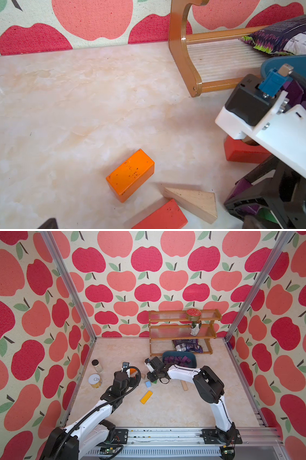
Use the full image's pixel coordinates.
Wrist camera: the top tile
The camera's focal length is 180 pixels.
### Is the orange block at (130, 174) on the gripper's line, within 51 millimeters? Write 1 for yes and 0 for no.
0

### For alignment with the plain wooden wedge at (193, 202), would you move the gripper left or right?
Right.

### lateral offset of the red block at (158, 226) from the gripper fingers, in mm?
12 millimeters right.

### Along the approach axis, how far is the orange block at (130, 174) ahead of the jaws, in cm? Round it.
11 centimeters.

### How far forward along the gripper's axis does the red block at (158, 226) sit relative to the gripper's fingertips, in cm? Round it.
7 centimeters.

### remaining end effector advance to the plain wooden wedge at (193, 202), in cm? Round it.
8 centimeters.

